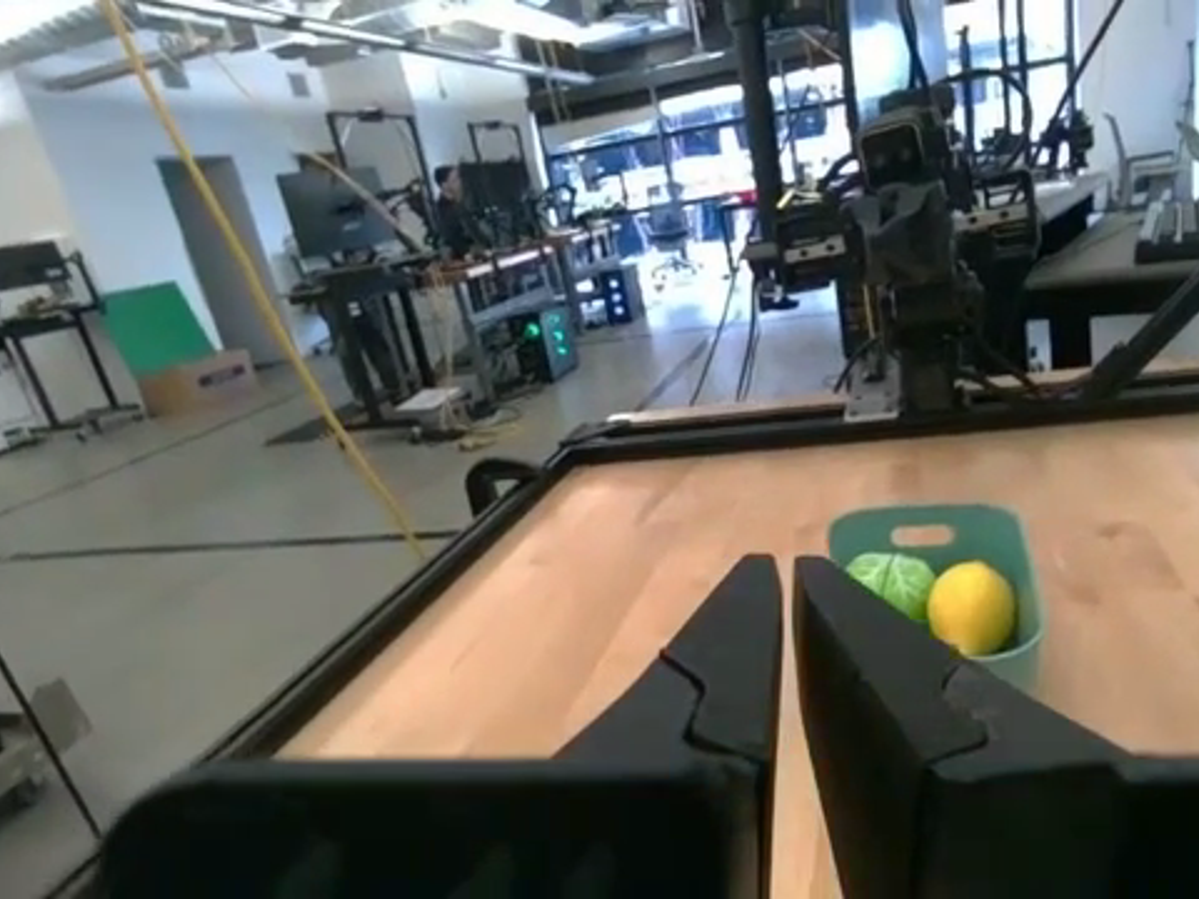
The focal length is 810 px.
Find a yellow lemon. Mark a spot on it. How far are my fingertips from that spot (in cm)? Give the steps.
Where the fingertips would meet: at (790, 598), depth ≈ 11.0 cm
Yellow lemon: at (972, 595), depth ≈ 40.6 cm
Forward = object depth - fingertip depth = 40.6 - 11.0 = 29.6 cm
Right of the fingertips ≈ 11.9 cm
Down from the fingertips ≈ 5.1 cm
Total distance = √(forward² + right² + down²) = √(29.6² + 11.9² + 5.1²) = 32.3 cm
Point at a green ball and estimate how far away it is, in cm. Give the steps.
Position in the image: (895, 575)
Edge pixels: (867, 554), (928, 598)
Apparent size = √((928 - 867)² + (598 - 554)²) = 75 px
True size ≈ 4.0 cm
Distance from the camera = focal length × true size / apparent size = 810 × 4.0 / 75 = 43.2 cm
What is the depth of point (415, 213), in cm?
460.9
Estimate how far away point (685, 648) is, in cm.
7.7
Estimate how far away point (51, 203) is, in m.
5.448
